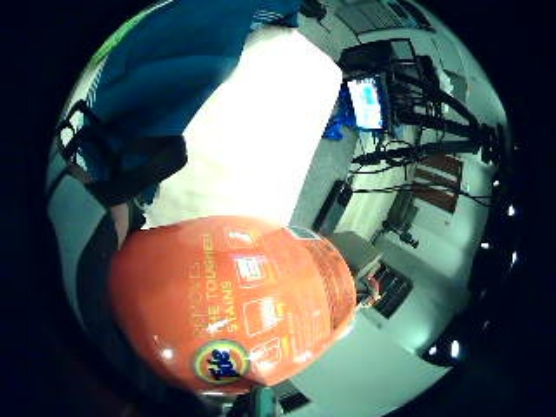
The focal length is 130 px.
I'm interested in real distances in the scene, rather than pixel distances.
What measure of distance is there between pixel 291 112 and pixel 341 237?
1.45 meters

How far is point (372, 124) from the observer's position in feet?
0.71

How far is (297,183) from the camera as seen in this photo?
0.24m

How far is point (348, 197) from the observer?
0.32 meters

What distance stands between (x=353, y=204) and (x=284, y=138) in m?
1.54

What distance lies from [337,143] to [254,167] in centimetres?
20.1

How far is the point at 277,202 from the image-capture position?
0.23m

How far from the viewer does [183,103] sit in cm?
10.4

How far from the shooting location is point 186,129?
0.12 meters

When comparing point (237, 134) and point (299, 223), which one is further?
point (299, 223)

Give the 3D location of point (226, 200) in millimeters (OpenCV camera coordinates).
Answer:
(-81, 0, 183)

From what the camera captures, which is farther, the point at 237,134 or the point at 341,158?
the point at 341,158

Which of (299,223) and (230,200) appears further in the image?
(299,223)

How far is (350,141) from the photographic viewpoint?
11.24 inches

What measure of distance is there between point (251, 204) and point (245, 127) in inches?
4.49

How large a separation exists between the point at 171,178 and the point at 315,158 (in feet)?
0.80

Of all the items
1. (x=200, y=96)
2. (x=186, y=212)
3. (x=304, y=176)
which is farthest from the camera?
(x=304, y=176)

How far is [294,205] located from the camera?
0.837ft

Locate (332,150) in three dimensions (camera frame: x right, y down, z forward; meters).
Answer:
(0.111, -0.111, 0.266)

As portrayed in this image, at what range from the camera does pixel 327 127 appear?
0.749ft

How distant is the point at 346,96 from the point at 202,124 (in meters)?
0.29

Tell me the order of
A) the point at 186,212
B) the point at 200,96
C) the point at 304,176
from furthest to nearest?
the point at 304,176
the point at 186,212
the point at 200,96

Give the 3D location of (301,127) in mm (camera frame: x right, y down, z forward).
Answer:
(32, -121, 197)
